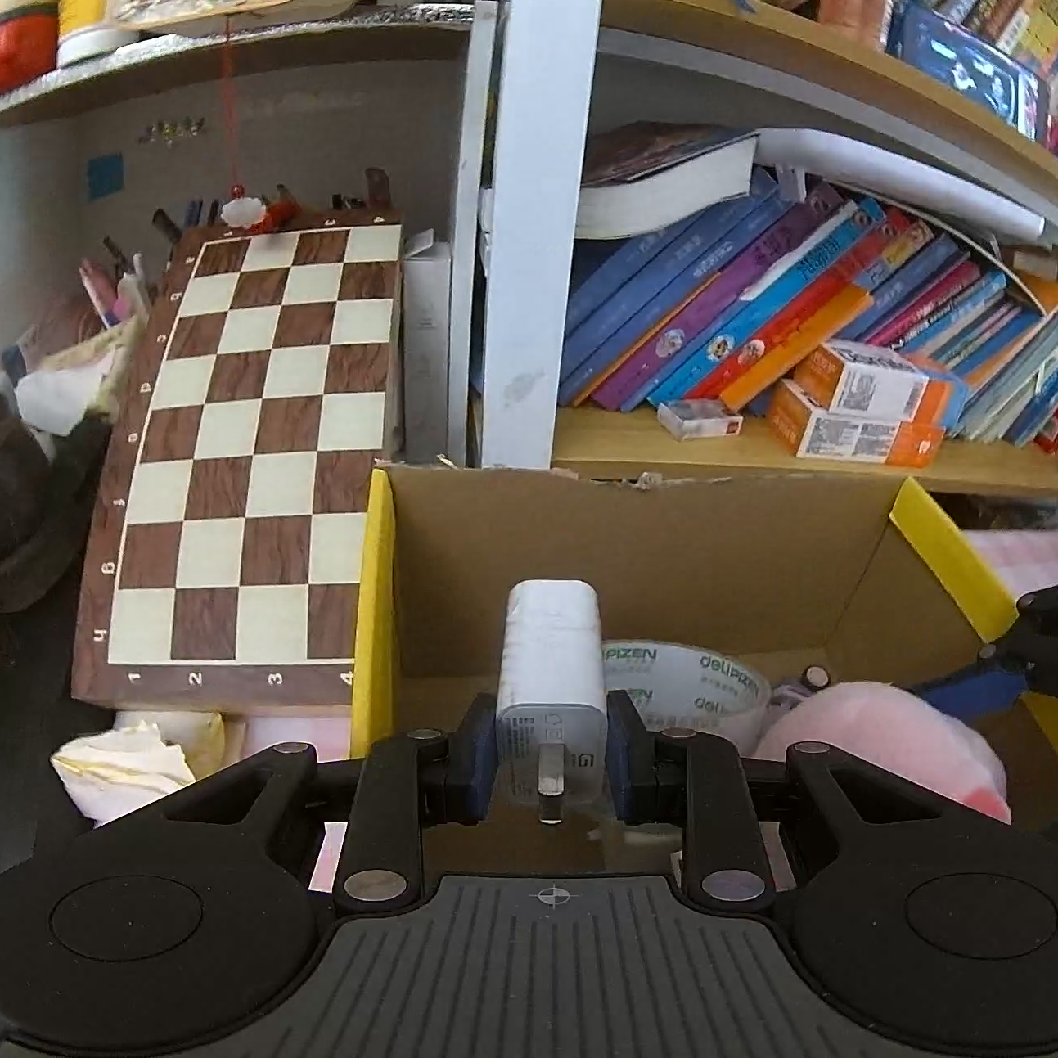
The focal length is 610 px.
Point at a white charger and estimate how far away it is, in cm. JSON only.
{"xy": [552, 723], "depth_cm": 13.2}
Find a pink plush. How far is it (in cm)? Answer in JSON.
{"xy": [880, 723], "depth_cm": 14.4}
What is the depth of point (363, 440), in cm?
26.5
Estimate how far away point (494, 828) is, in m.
0.233
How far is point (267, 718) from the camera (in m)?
0.247
